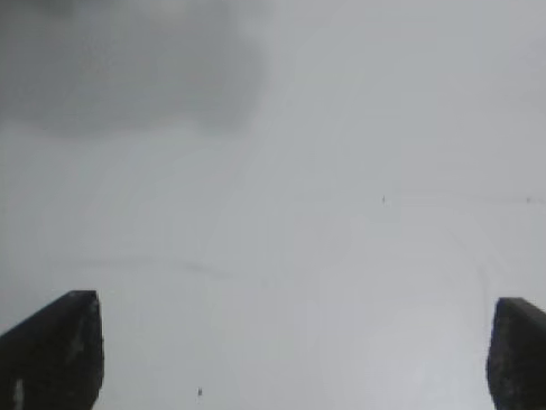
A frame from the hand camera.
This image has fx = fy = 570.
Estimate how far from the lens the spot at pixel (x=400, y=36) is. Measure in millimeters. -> Approx. 299 millimeters
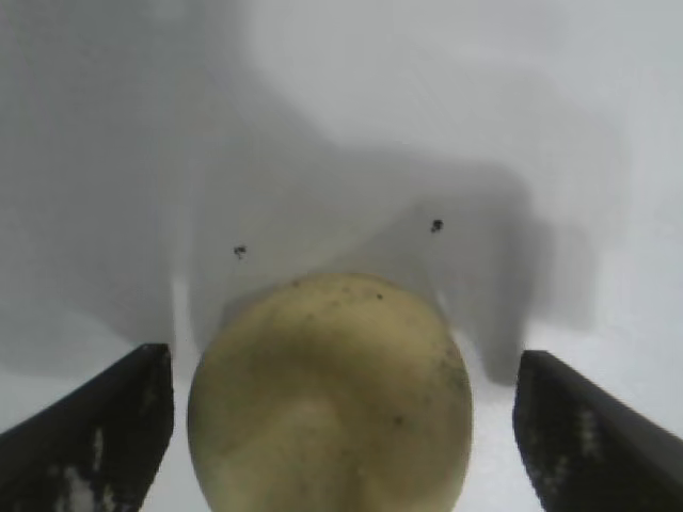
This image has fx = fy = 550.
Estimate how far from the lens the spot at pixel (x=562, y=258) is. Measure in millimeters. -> Approx. 139 millimeters
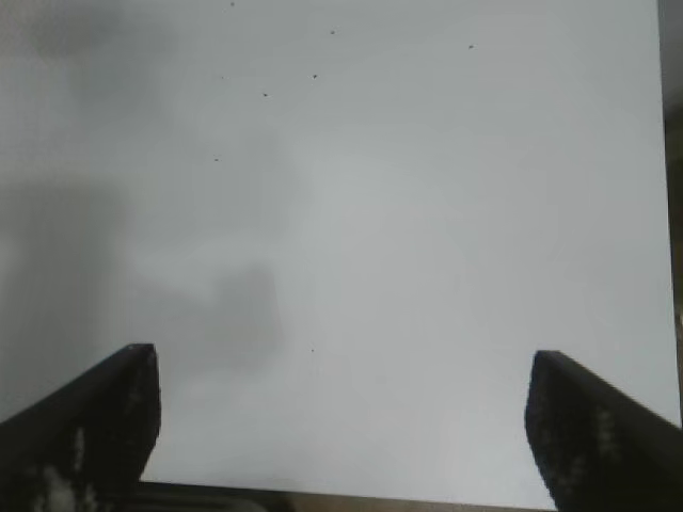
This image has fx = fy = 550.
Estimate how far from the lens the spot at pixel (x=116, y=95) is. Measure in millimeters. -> Approx. 368 millimeters
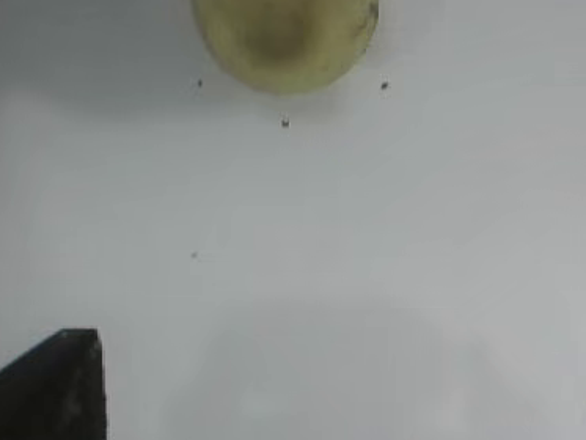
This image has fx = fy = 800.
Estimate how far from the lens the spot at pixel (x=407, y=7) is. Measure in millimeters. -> Approx. 285 millimeters
